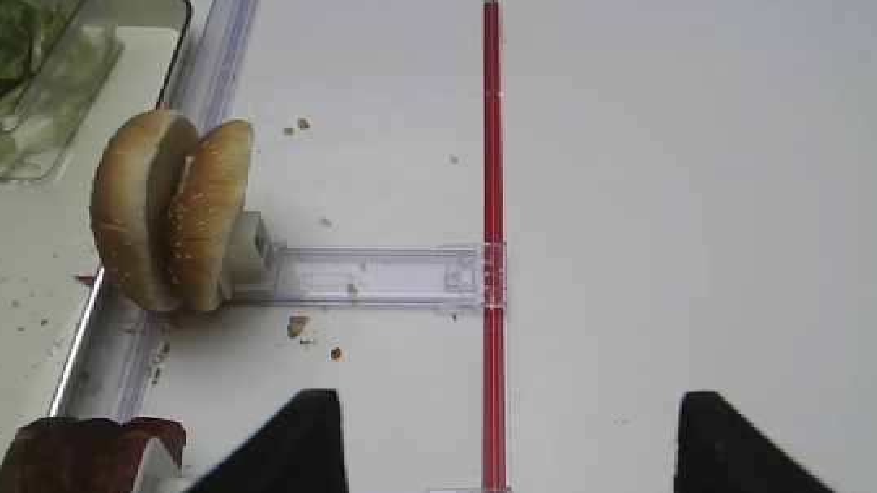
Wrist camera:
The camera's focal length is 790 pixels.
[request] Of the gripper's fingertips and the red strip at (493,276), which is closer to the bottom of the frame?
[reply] the gripper's fingertips
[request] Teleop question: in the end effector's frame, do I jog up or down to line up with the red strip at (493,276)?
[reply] down
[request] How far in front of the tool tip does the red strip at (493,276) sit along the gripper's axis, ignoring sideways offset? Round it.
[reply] 27 cm
